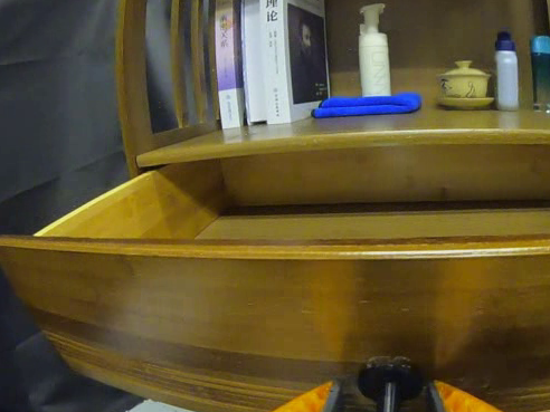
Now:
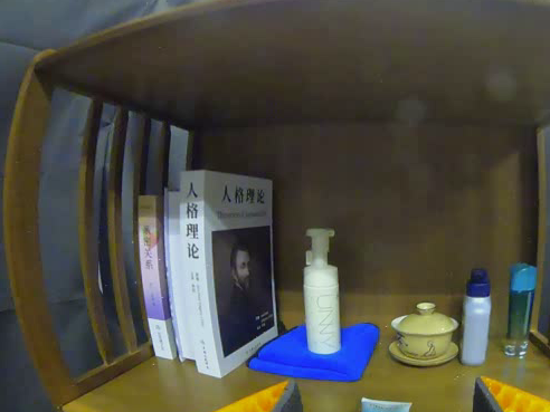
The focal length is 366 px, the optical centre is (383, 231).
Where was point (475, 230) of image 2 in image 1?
[496, 23]
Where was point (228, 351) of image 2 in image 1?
[296, 100]
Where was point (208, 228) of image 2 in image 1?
[285, 0]
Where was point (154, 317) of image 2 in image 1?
[226, 88]
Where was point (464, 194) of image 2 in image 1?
out of view
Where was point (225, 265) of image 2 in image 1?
[295, 31]
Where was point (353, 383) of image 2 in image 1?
[410, 115]
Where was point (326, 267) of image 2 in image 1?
[378, 33]
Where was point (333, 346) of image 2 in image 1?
[387, 94]
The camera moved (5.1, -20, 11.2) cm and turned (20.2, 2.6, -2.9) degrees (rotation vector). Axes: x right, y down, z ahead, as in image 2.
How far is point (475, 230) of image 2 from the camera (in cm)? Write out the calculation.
Match in image 1: (496, 23)
Lens distortion: too large to triangulate
Depth ≈ 53.0 cm
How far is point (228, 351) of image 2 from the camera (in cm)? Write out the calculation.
Match in image 1: (296, 100)
Lens distortion: too large to triangulate
Depth ≈ 38.6 cm
